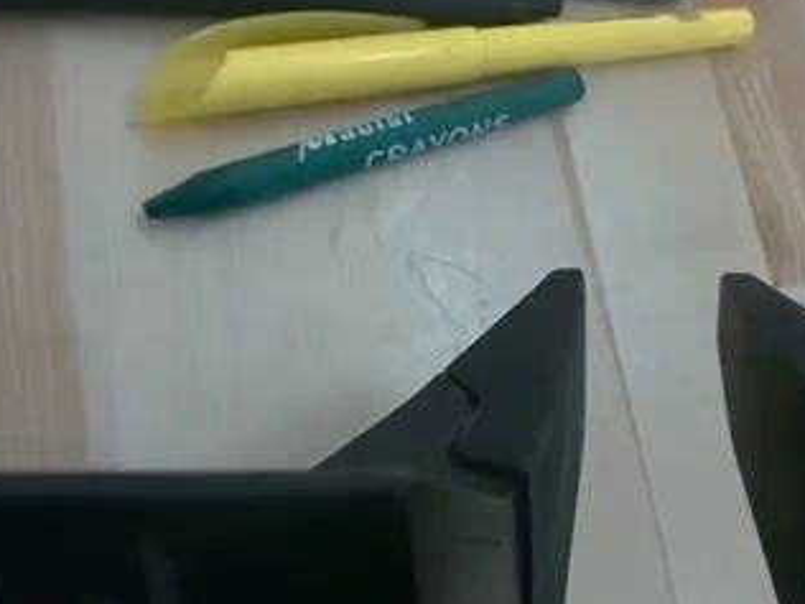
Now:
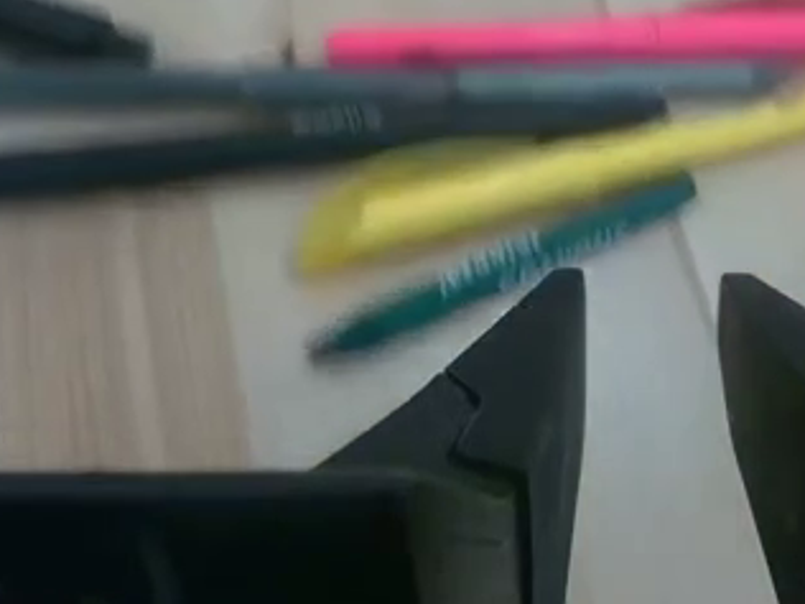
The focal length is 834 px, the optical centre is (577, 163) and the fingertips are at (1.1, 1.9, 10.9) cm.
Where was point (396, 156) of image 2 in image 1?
[264, 17]
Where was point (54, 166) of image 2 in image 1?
out of view
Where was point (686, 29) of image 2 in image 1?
out of view
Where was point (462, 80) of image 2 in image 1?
out of view
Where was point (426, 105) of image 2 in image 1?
out of view
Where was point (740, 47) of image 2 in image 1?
out of view
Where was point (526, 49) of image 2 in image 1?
out of view
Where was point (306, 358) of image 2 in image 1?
[141, 217]
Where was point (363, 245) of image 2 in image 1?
[217, 105]
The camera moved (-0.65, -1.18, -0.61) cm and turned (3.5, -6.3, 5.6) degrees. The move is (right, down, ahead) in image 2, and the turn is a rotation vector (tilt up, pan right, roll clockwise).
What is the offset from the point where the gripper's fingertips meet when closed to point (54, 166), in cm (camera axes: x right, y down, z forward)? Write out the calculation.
In image 1: out of view, so can't triangulate
Depth: about 14.6 cm
Right of the camera: about -9.3 cm
Down from the camera: about 0.1 cm
From the fingertips = (right, down, depth) - fingertips = (-9.3, 0.1, 14.6) - (1.1, 1.9, 10.9) = (-10.4, -1.8, 3.7) cm
Would the fingertips close on that exact spot? no
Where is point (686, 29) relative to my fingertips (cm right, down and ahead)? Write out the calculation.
In image 1: out of view, so can't triangulate
Depth: about 19.8 cm
Right of the camera = (x - centre x) * depth / focal length = (686 - 577) * 19.8 / 834 = 2.6 cm
Down from the camera = (y - centre y) * depth / focal length = (29 - 163) * 19.8 / 834 = -3.2 cm
From the fingertips = (right, down, depth) - fingertips = (2.6, -3.2, 19.8) - (1.1, 1.9, 10.9) = (1.5, -5.1, 8.9) cm
Would the fingertips close on that exact spot? no
